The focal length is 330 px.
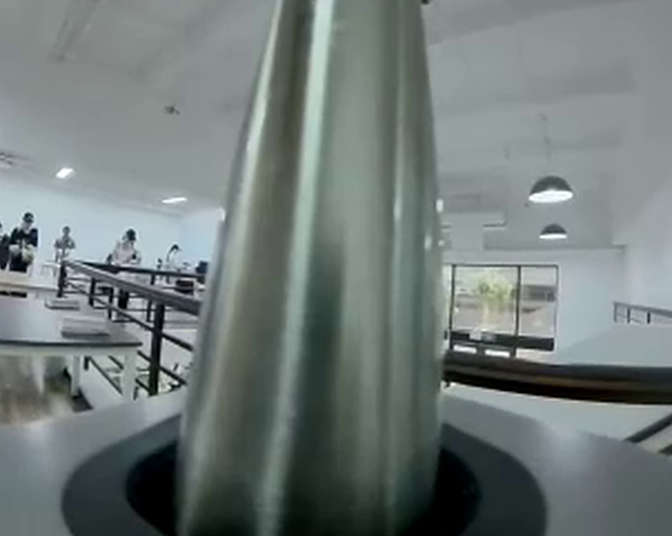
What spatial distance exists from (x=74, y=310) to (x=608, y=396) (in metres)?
2.80

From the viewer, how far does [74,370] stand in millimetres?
2281

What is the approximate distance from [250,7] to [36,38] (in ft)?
8.66

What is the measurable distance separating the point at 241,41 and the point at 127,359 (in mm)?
3392

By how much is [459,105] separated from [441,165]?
5.708 feet

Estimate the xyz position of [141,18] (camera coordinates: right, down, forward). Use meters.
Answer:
(-2.080, -2.596, 2.647)

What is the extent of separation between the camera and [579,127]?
3.91 meters

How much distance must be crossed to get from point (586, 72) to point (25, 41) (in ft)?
21.64

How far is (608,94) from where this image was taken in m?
3.17

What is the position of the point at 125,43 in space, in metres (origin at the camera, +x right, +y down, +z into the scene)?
(-2.517, -2.610, 3.024)

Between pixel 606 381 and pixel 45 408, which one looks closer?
pixel 606 381

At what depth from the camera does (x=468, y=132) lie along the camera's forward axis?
15.078 ft

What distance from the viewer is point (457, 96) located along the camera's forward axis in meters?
3.92

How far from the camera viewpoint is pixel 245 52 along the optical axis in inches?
131.71

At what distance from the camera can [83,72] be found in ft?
11.26

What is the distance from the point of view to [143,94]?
13.622 ft

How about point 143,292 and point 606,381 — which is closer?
point 606,381

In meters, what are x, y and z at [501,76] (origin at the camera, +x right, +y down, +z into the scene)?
(2.003, -2.203, 3.367)

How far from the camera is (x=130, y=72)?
363.4cm

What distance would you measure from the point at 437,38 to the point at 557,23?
1223 mm
